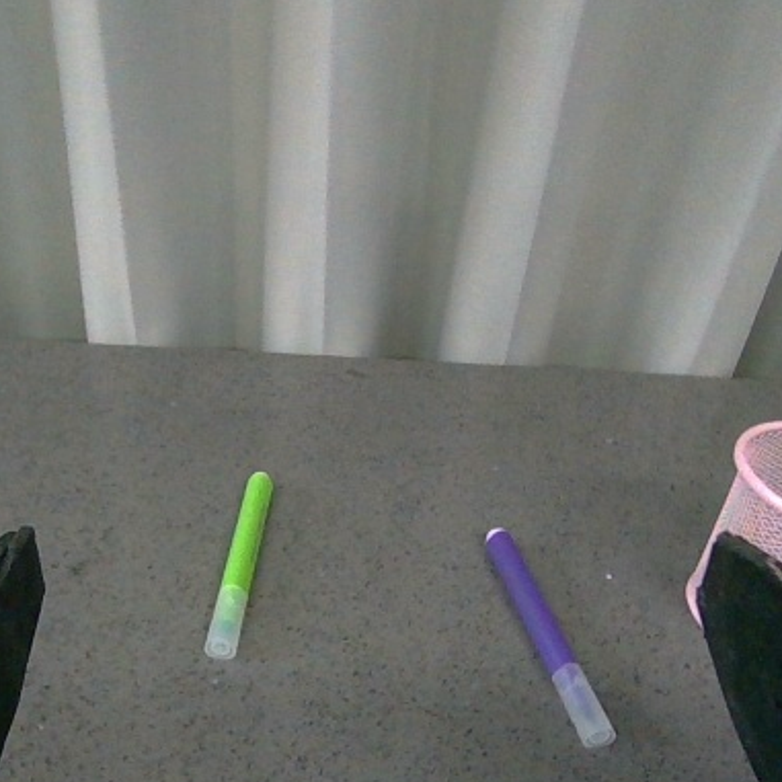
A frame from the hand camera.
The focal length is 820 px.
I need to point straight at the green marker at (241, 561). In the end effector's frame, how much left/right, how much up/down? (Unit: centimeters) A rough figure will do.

3 centimeters left, 23 centimeters down.

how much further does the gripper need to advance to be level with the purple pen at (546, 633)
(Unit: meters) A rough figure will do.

0.22 meters.

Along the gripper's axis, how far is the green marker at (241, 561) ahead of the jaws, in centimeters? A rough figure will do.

26 centimeters.

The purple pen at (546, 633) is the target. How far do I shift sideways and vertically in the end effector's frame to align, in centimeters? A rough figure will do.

12 centimeters right, 24 centimeters down.

